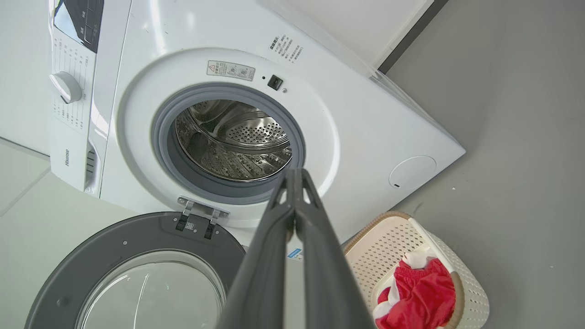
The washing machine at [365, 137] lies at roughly 0.474 metres from the camera.
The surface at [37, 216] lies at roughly 1.005 metres from the camera.
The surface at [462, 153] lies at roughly 0.518 metres from the camera.
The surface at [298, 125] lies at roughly 0.478 metres from the camera.
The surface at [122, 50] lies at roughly 0.369 metres from the camera.
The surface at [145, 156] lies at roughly 0.525 metres from the camera.
